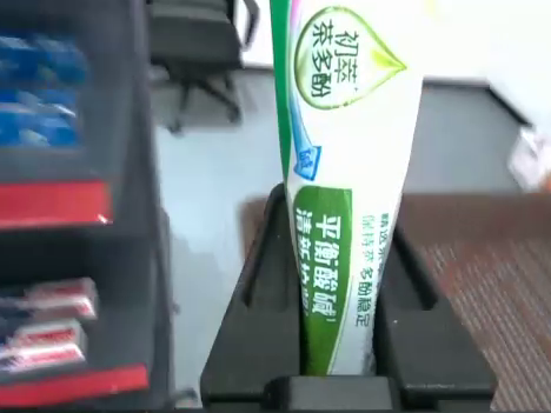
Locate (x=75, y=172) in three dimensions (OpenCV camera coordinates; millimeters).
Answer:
(-196, -34, 390)

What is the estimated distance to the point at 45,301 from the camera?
731 millimetres

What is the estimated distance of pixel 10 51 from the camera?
475 millimetres

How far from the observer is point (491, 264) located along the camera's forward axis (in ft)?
1.706

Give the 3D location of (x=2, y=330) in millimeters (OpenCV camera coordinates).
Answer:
(-468, 213, 688)

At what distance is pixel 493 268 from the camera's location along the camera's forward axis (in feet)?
1.693

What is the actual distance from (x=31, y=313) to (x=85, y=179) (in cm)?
46.6

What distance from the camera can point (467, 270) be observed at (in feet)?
1.678

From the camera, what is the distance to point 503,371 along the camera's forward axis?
42.0cm

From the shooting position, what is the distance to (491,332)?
0.453 metres

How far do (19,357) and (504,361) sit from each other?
73.5cm

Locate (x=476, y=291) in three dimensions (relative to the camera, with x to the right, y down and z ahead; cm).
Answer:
(26.5, 11.2, 49.0)

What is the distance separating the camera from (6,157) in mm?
396

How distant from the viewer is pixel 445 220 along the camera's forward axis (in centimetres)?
52.6
